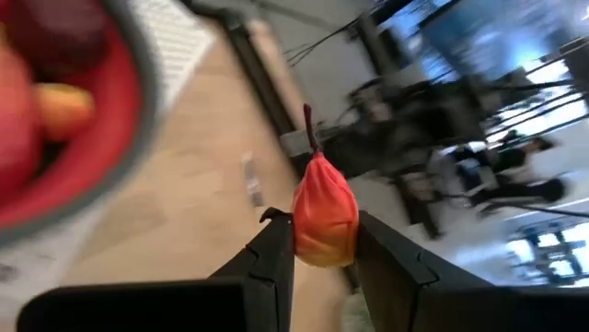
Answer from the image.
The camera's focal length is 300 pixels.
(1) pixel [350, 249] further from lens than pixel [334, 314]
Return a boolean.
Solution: False
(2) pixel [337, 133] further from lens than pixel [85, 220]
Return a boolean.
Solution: True
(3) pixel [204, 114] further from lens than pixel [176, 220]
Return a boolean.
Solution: True
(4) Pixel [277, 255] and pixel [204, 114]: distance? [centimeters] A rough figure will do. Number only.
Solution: 46
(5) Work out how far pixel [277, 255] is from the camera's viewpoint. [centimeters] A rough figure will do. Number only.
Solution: 7
